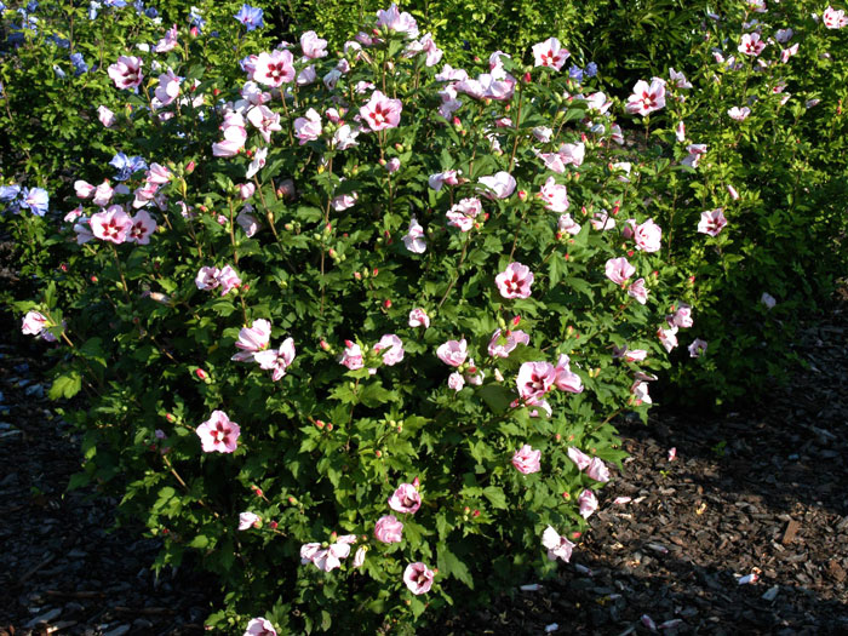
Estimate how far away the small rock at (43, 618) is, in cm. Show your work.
Edge pixels: (25, 627), (62, 609)
Physical span ≈ 15.6 cm
Apparent span = √((62 - 25)² + (627 - 609)²) = 41 px
Focal length ≈ 820 px
Depth = focal length · physical span / apparent span = 820 · 15.6 / 41 = 312.0 cm
